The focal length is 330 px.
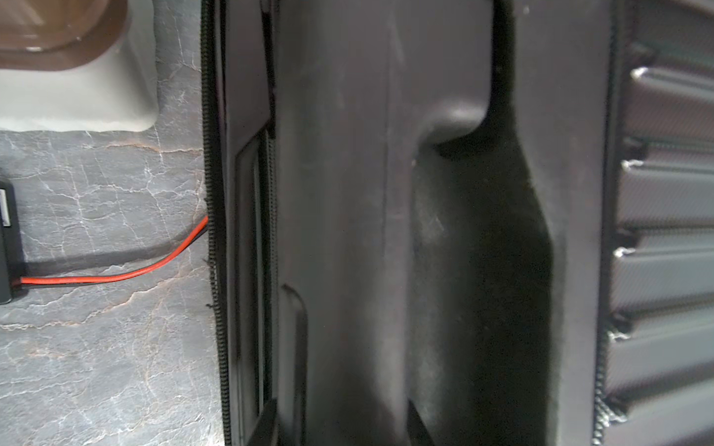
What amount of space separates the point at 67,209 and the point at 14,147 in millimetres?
43

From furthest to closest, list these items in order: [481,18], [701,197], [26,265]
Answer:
[26,265], [701,197], [481,18]

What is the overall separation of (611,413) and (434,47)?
0.088 meters

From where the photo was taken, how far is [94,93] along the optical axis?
0.125 metres

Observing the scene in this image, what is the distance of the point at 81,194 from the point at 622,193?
0.267 m

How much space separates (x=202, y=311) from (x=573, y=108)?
0.237 metres

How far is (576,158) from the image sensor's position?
0.243 feet

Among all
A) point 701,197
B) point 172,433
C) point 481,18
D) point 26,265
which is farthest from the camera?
point 172,433

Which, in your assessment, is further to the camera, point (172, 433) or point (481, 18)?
point (172, 433)

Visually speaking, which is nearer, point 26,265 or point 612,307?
point 612,307

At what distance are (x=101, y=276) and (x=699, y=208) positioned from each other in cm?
26.9

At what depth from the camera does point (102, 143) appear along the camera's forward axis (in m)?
0.207

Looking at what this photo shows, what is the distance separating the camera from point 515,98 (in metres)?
0.073

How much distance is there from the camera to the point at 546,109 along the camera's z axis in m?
0.073

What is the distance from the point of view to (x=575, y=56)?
7.3 centimetres

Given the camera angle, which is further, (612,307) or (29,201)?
(29,201)

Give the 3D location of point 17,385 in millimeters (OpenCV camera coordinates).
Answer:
(-210, 94, 187)

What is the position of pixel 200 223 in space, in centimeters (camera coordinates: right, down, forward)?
(-11.2, 0.0, 22.8)

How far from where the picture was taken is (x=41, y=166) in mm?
193

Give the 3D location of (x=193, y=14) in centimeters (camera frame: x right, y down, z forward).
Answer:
(-11.6, -13.8, 23.0)

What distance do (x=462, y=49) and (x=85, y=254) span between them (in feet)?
0.799

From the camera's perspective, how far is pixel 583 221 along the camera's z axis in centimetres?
7.6

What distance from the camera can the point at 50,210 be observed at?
0.639 feet
